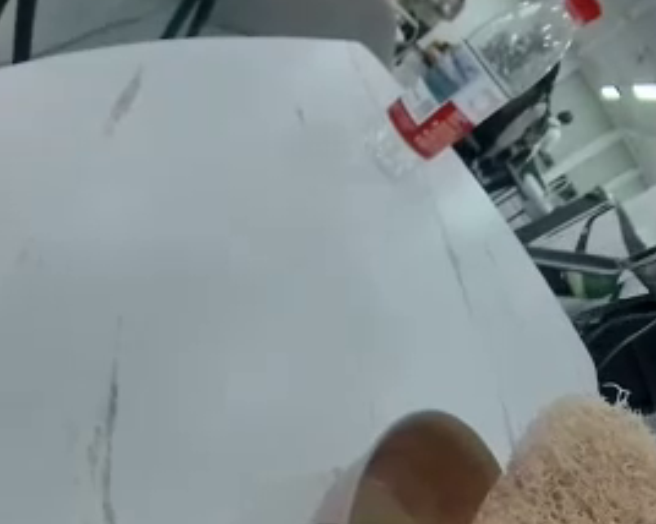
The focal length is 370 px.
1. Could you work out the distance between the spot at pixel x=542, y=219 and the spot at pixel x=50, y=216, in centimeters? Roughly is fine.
Best guess: 320 centimeters.
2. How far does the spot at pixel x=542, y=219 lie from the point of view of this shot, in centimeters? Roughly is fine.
Approximately 275 centimeters.
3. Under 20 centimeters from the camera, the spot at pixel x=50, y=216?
Yes.
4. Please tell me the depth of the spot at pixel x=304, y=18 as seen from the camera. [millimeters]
Around 841 millimeters.
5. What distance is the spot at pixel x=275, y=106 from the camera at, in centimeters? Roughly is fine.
Around 28 centimeters.
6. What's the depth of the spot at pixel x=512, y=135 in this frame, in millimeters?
Somewhere near 1985 millimeters.
